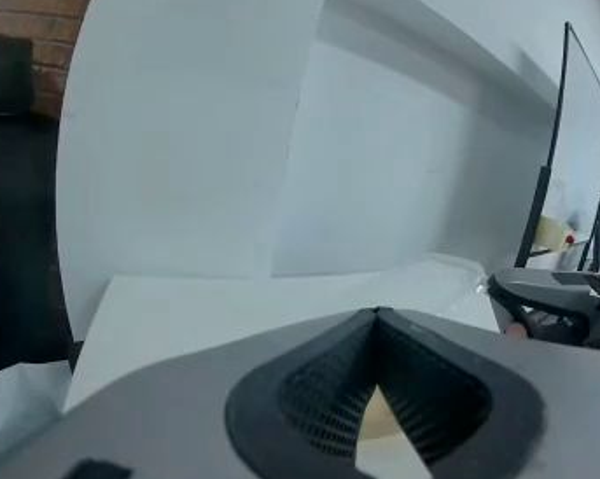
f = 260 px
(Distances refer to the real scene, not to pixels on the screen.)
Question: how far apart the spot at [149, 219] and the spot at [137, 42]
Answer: 290mm.

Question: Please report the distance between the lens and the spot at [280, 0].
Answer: 358mm.

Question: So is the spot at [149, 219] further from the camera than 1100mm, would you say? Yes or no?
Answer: No.

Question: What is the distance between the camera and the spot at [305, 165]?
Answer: 678mm.

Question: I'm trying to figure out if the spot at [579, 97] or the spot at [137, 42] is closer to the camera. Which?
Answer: The spot at [137, 42].

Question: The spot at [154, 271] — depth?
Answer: 490mm.

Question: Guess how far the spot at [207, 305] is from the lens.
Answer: 445mm.

